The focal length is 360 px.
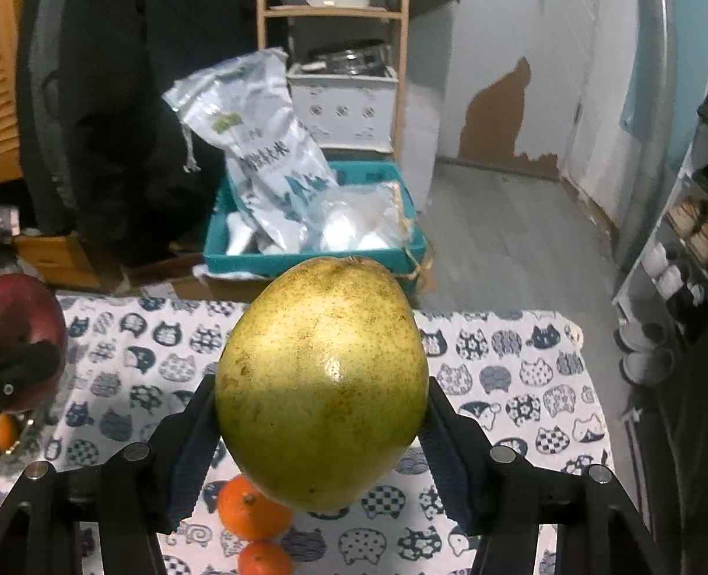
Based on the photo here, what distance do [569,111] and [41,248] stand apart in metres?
2.17

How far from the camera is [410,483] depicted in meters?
0.31

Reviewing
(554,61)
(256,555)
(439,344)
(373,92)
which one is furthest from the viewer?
(554,61)

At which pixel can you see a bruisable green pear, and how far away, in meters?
[322,382], 0.080 meters

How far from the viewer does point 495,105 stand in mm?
1386

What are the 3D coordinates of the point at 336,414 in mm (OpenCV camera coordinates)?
(-4, 29, 79)

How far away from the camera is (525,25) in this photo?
1.10 metres

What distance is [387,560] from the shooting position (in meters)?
0.25

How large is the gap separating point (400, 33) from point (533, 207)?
42.29 inches

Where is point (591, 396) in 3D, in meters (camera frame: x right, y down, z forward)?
(0.277, 0.122, 0.337)

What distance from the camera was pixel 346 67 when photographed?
2.328 ft

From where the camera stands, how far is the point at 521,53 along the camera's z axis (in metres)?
1.19

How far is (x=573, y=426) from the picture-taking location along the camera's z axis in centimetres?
32.2

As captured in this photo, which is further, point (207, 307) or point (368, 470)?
point (207, 307)

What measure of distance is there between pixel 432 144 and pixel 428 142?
16mm

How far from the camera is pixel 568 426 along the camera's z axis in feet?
1.06

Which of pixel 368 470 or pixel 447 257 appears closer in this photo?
pixel 368 470

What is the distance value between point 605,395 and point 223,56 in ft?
3.92
